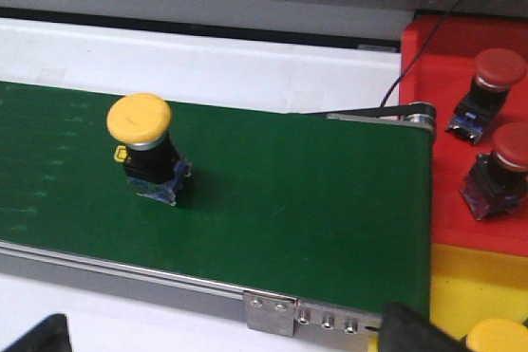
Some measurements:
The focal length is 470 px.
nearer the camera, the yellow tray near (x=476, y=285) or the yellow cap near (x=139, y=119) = yellow cap
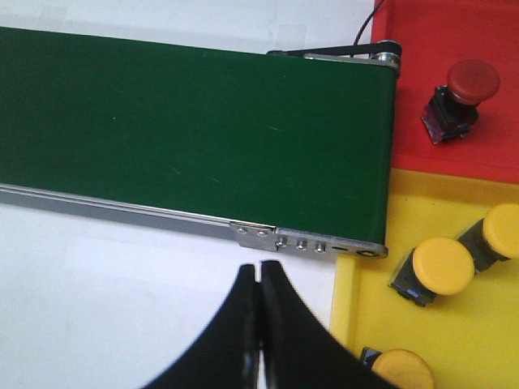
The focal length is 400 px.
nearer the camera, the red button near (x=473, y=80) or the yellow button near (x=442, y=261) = yellow button
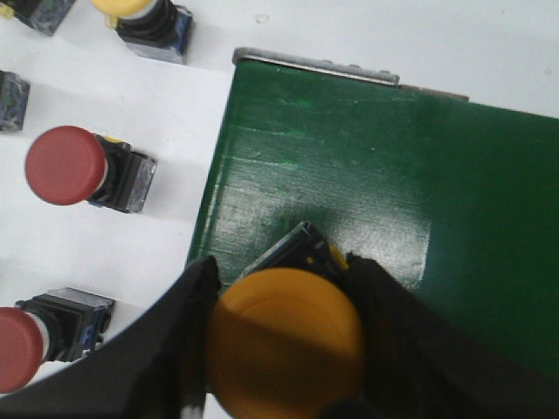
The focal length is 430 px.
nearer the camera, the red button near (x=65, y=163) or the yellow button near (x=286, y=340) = yellow button
